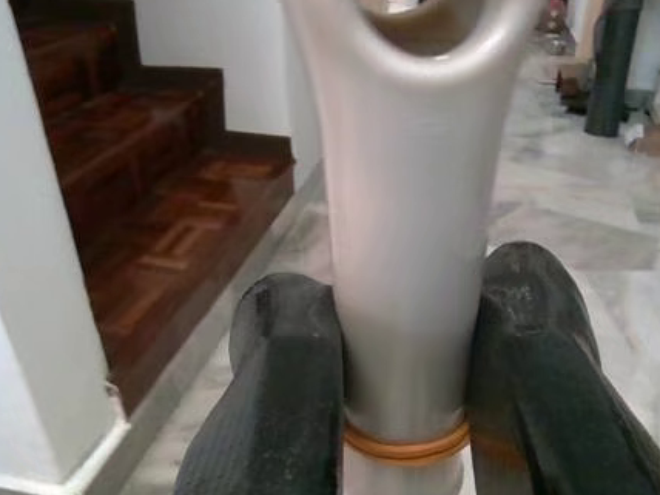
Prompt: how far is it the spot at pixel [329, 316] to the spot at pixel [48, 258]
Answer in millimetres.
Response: 768 mm.

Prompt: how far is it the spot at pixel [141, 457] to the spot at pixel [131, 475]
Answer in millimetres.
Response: 33 mm.

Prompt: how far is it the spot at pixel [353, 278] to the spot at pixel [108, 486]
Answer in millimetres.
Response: 991 mm.

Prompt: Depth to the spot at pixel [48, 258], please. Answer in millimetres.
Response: 775 mm.

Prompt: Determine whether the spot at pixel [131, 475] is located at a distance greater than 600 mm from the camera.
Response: Yes.

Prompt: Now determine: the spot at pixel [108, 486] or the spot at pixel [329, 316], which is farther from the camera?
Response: The spot at pixel [108, 486].

